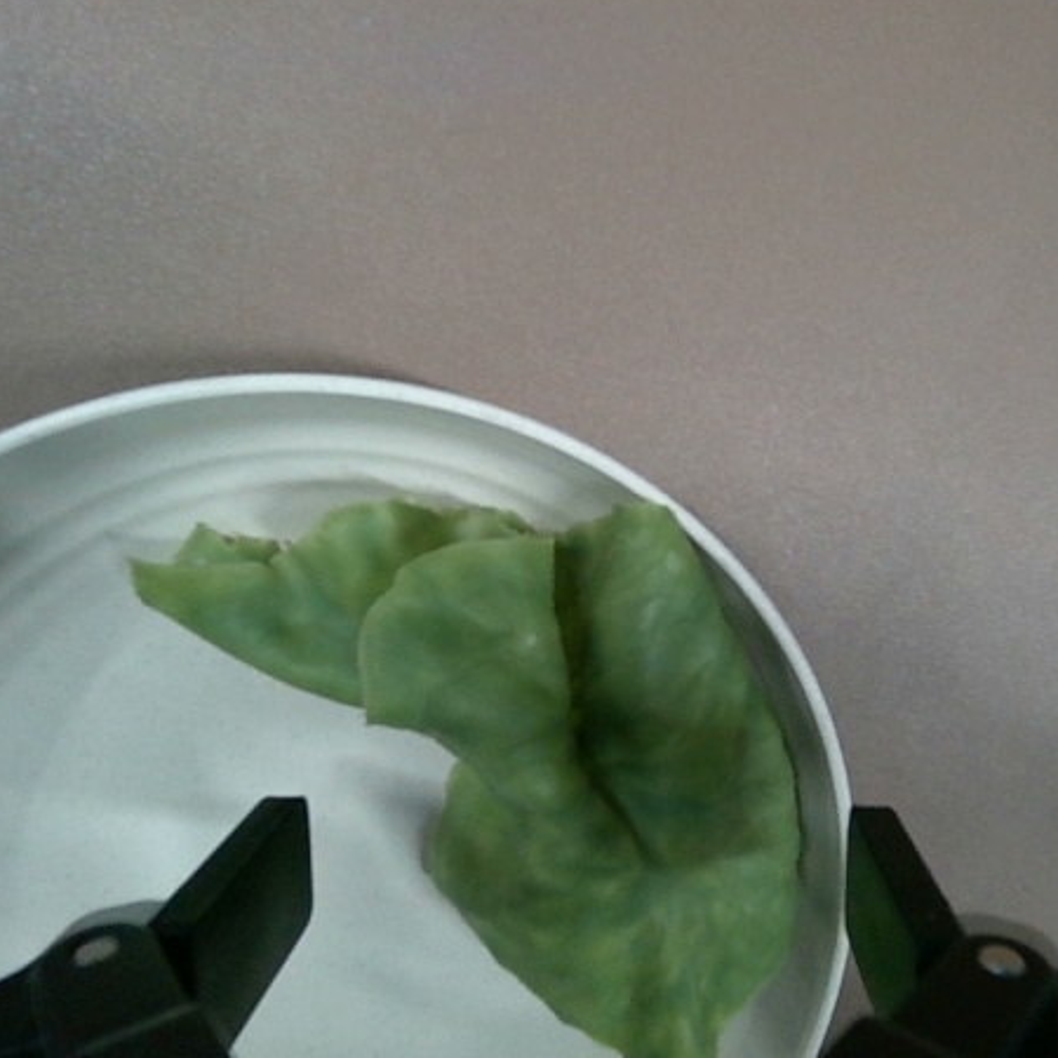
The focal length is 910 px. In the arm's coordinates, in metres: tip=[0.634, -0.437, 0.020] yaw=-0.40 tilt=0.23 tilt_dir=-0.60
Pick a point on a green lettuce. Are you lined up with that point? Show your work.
Green lettuce: pixel (617, 835)
Where the gripper would land: (580, 848)
Error right in the image: about 0.004 m
Error up in the image: about 0.009 m
Image right, in the arm's axes = (cos(yaw), sin(yaw)) = (cos(-0.40), sin(-0.40)) = (0.921, -0.389)
Image up, in the arm's axes = (-sin(yaw), cos(yaw)) = (0.389, 0.921)
Move = error right * image right + error up * image up = 0.004 * (0.921, -0.389) + 0.009 * (0.389, 0.921) = (0.007, 0.007) m
Goal = tip + move = (0.634, -0.437) + (0.007, 0.007) = (0.641, -0.430) m
Distance to move = sqrt(0.007^2 + 0.007^2) = 0.010 m
Lined up (within 0.02 m)? 0.010 < 0.02, so yes
